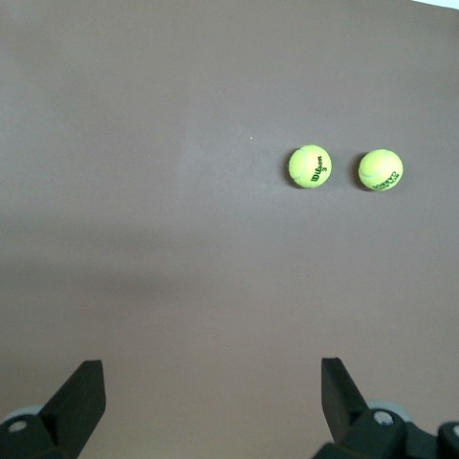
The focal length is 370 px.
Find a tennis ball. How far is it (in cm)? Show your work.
Pixel: (310, 162)
Opposite edges: (289, 166), (331, 166)
Size in the image = 331 − 289 = 42 px
True size ≈ 6.6 cm
Depth = focal length × true size ÷ size in the image = 370 × 6.6 ÷ 42 = 58.1 cm
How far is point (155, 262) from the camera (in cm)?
63.0
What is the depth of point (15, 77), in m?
0.58
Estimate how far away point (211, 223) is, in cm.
63.2
